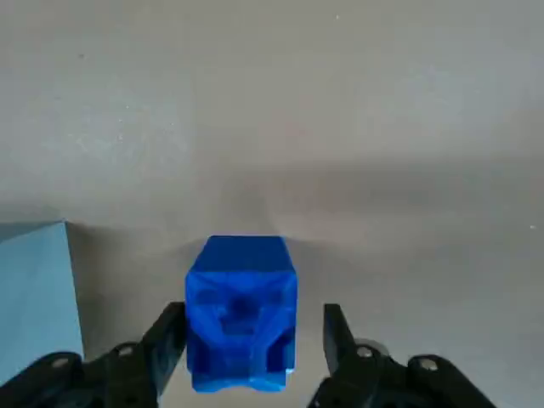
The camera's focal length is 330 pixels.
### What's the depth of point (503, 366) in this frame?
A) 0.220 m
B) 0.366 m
A)

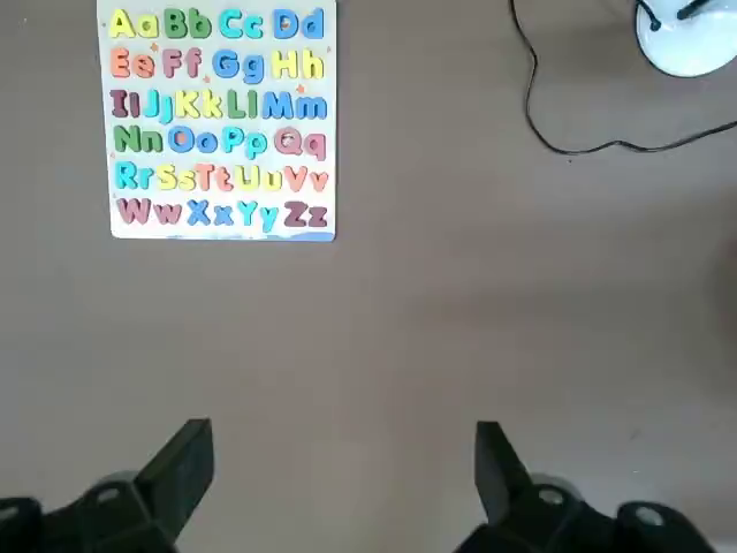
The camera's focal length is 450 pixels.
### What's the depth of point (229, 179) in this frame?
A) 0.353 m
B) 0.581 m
B)

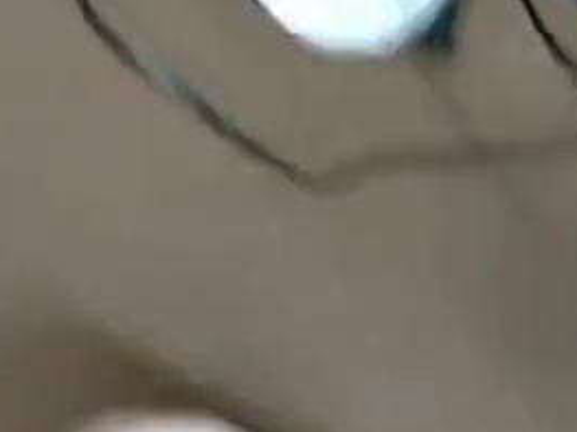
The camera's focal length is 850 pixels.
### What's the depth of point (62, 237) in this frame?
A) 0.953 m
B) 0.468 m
B)

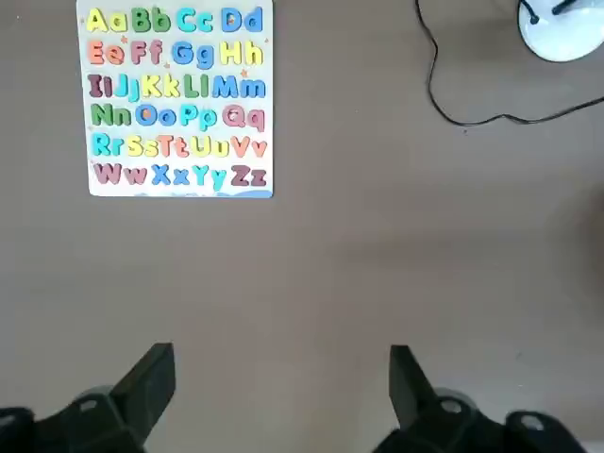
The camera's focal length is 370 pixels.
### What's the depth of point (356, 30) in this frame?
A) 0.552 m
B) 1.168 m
A)

